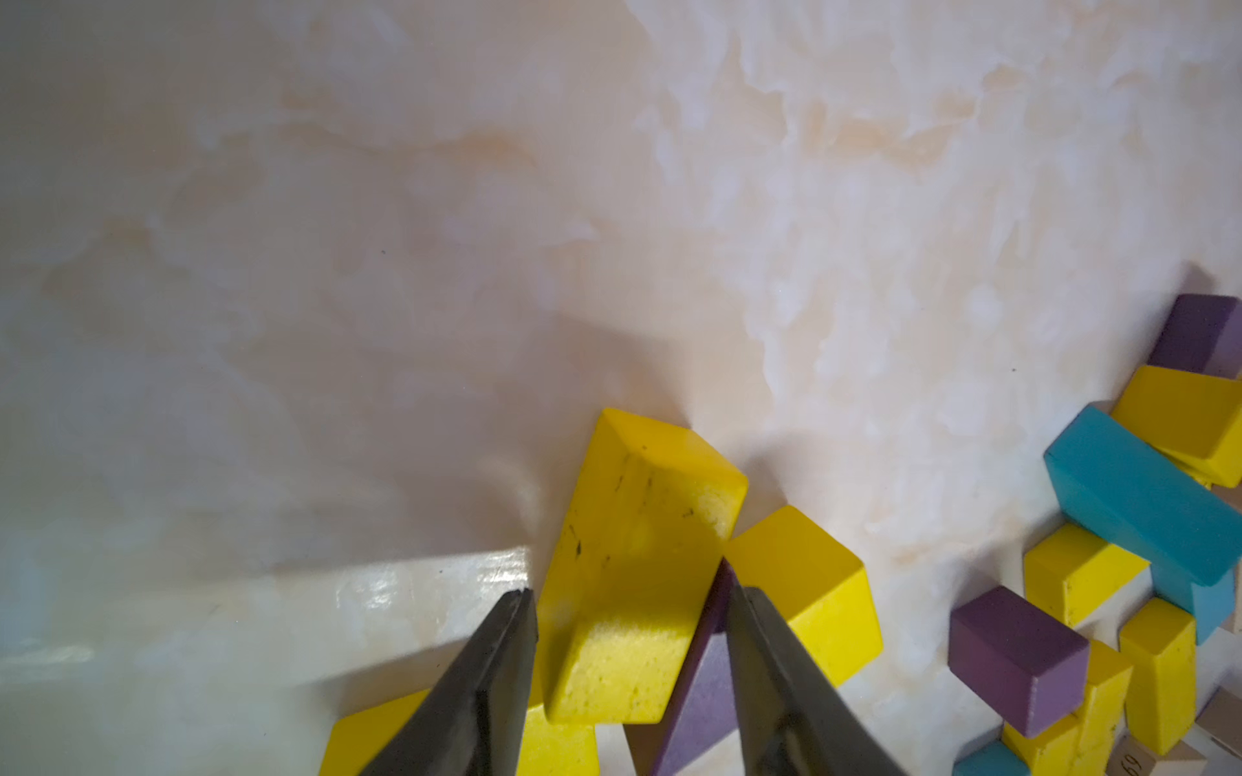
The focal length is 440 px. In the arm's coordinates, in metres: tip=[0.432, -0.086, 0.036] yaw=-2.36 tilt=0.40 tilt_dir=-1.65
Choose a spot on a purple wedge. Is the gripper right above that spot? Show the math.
Purple wedge: at (698, 671)
Where the gripper would land: (626, 617)
Gap right in the image ≈ 0.015 m
Gap up in the image ≈ -0.012 m
Image right, in the arm's axes = (cos(yaw), sin(yaw)) = (cos(-2.36), sin(-2.36)) = (-0.710, -0.704)
Image up, in the arm's axes = (-sin(yaw), cos(yaw)) = (0.704, -0.710)
Move = gap right × image right + gap up × image up = 0.015 × (-0.710, -0.704) + (-0.012) × (0.704, -0.710) = (-0.019, -0.002) m
Target = tip + move = (0.432, -0.086) + (-0.019, -0.002) = (0.413, -0.088) m
Distance to move = √((-0.019)² + (-0.002)²) = 0.019 m
Lined up (within 0.02 m)? 0.019 < 0.02, so yes
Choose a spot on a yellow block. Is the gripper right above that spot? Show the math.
Yellow block: at (638, 538)
Where the gripper would land: (626, 617)
Gap right in the image ≈ 0.002 m
Gap up in the image ≈ 0.021 m
Image right, in the arm's axes = (cos(yaw), sin(yaw)) = (cos(-2.36), sin(-2.36)) = (-0.710, -0.704)
Image up, in the arm's axes = (-sin(yaw), cos(yaw)) = (0.704, -0.710)
Move = gap right × image right + gap up × image up = 0.002 × (-0.710, -0.704) + 0.021 × (0.704, -0.710) = (0.013, -0.016) m
Target = tip + move = (0.432, -0.086) + (0.013, -0.016) = (0.445, -0.102) m
Distance to move = √(0.013² + (-0.016)²) = 0.021 m
Lined up (within 0.02 m)? 0.021 ≥ 0.02, so no
